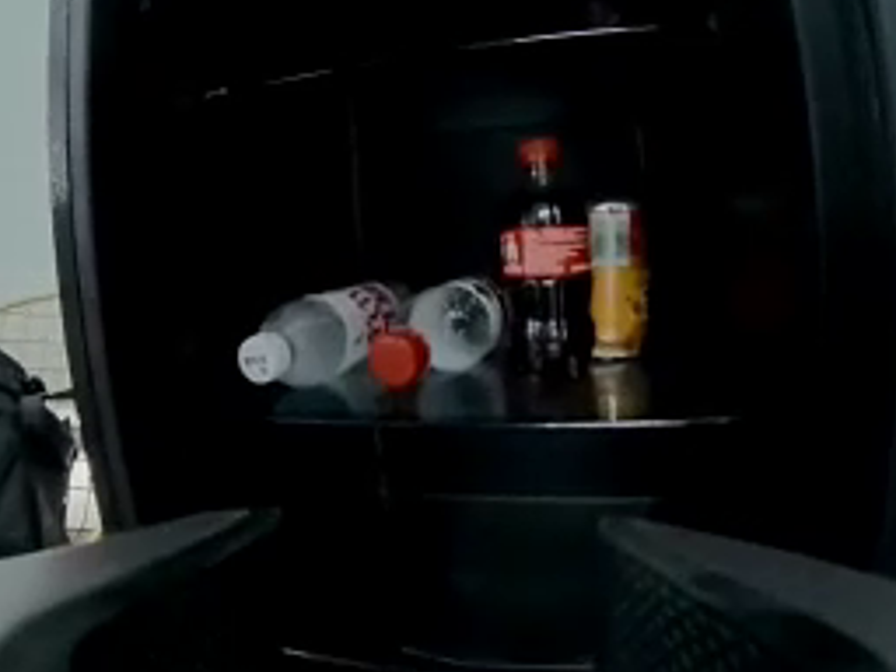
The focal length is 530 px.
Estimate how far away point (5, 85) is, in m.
0.842
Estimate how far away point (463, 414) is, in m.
0.303
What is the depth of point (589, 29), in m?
0.285
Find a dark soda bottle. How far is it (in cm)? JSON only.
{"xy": [551, 246], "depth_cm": 34.8}
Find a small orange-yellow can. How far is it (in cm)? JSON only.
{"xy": [621, 232], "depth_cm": 38.9}
